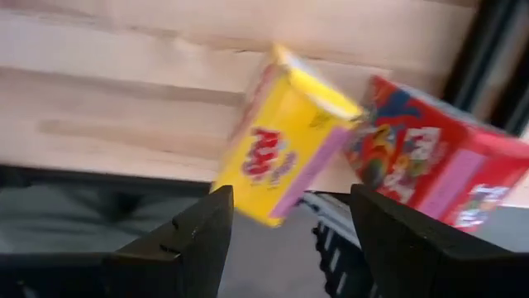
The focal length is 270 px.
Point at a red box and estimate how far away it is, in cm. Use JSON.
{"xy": [438, 161], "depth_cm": 13.7}
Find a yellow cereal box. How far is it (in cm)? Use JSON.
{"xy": [300, 119], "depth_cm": 11.1}
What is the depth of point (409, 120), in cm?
16.8
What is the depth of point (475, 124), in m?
0.15
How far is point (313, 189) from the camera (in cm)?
28.5
